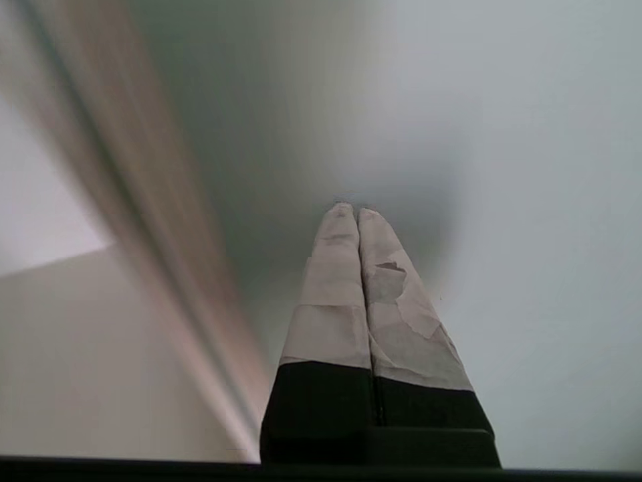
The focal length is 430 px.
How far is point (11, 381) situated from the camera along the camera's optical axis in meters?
0.606

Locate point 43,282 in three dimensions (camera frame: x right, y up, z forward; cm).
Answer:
(-50.0, -7.4, 75.7)

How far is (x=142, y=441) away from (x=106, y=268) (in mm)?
356

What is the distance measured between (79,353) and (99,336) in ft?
0.123

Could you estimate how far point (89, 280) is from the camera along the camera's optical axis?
2.466 ft

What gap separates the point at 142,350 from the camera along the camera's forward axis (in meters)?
0.632

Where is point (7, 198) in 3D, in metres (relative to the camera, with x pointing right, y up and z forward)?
(-0.492, 0.066, 0.656)

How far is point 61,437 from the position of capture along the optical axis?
1.760ft

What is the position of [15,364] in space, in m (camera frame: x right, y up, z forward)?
(-0.458, -0.185, 0.627)

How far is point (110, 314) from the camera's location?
0.688 meters

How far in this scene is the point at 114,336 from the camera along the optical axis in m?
0.655

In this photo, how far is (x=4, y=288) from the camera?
752 mm

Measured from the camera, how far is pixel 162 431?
53.4 cm

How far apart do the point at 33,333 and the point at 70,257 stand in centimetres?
15.8

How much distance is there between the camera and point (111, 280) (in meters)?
0.747
